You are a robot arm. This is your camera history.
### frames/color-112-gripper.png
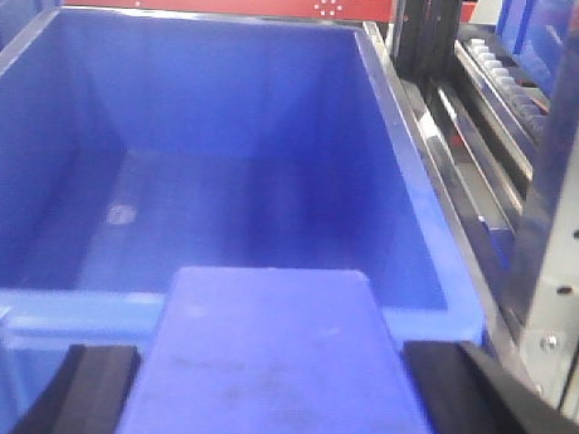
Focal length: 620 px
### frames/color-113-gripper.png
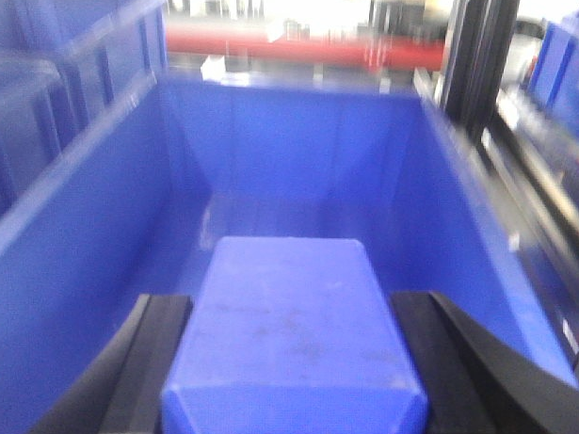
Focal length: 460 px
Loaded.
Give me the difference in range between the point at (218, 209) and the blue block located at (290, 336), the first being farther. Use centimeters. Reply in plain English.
I'd say 54.4cm.
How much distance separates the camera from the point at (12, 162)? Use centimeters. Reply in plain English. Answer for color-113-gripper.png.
Roughly 51.2cm.
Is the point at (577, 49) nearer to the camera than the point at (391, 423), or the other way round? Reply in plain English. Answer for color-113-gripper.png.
The point at (391, 423) is closer.
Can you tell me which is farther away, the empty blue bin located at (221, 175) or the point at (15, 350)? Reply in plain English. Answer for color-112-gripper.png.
It's the empty blue bin located at (221, 175).
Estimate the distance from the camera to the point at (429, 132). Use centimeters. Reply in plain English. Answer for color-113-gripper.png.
It's about 52.1cm away.
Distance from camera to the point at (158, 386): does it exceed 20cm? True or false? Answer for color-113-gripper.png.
false
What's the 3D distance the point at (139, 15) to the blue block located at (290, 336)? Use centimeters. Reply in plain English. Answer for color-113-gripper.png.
Close to 88.9cm.
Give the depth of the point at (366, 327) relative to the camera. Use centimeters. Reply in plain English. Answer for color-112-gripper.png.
9.9cm from the camera.
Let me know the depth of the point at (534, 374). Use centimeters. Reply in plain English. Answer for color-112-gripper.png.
It's 43.5cm away.
